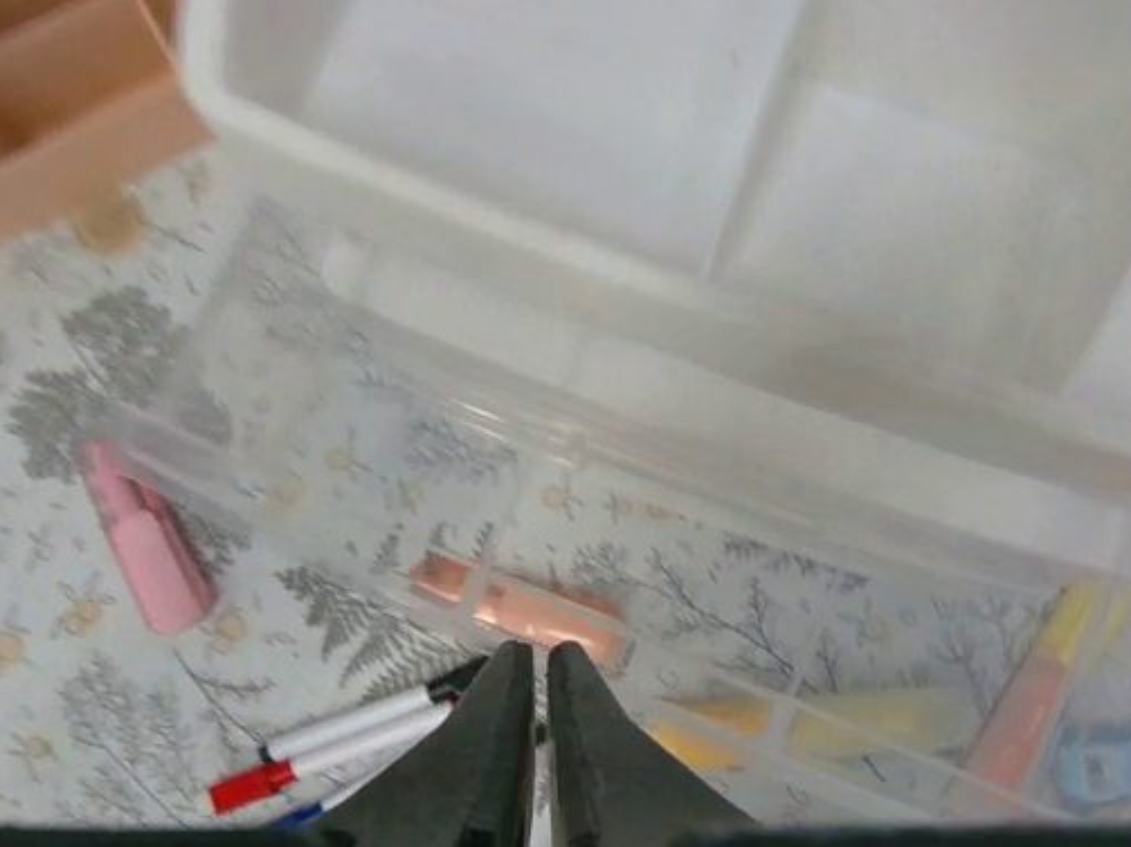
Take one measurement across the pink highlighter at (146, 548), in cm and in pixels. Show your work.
True span: about 8.7 cm
Endpoints: (88, 442), (189, 625)
Span in pixels = sqrt((189 - 88)^2 + (625 - 442)^2) = 209 px
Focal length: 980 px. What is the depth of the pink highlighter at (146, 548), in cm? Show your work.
Distance from the camera = focal length * true span / span in pixels = 980 * 8.7 / 209 = 40.8 cm
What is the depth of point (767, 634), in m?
0.379
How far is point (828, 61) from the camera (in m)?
0.182
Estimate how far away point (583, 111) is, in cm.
17.9
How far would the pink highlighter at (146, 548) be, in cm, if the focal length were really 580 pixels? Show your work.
Distance from the camera = focal length * true span / span in pixels = 580 * 8.7 / 209 = 24.1 cm
